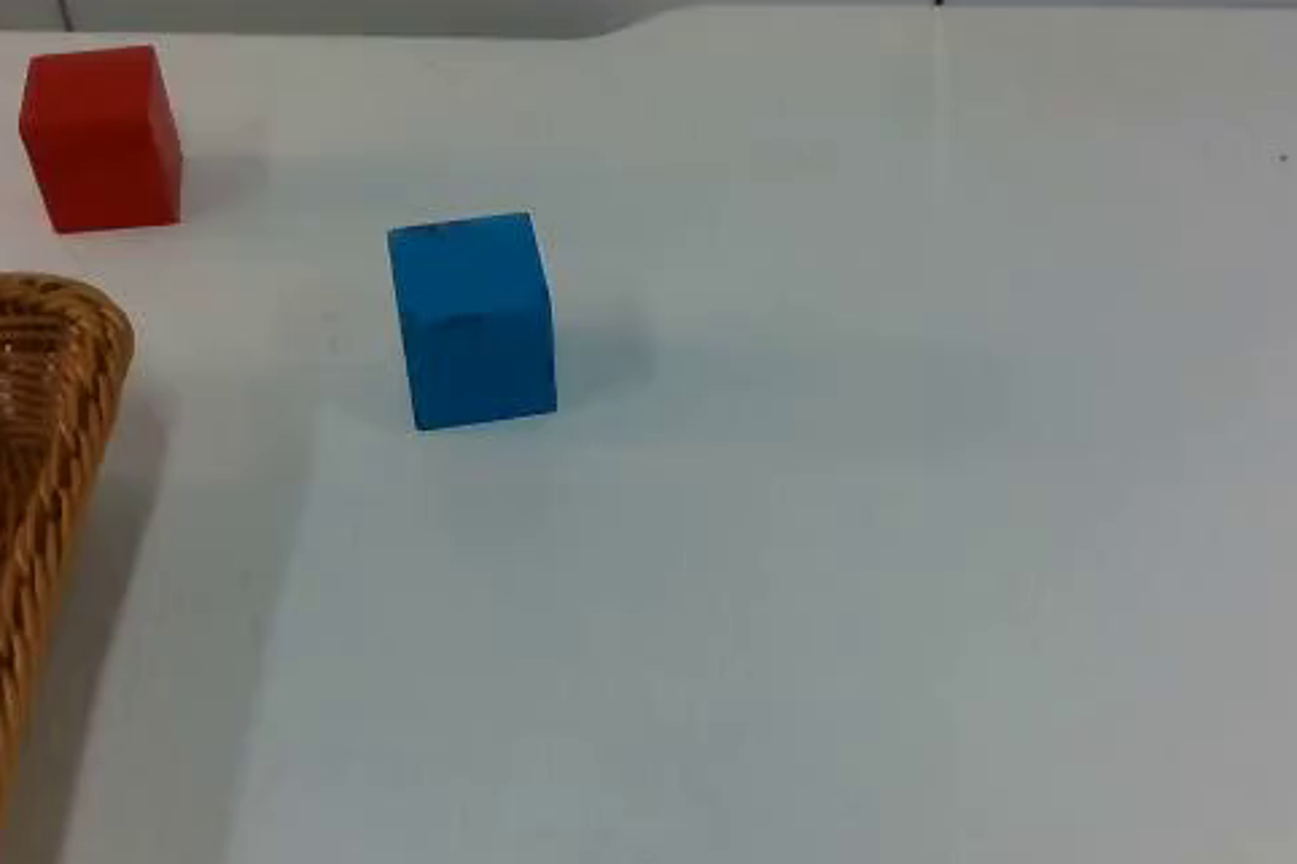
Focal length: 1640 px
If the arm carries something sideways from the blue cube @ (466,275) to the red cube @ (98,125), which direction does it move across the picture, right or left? left
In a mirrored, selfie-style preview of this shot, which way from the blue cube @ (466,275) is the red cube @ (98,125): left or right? right
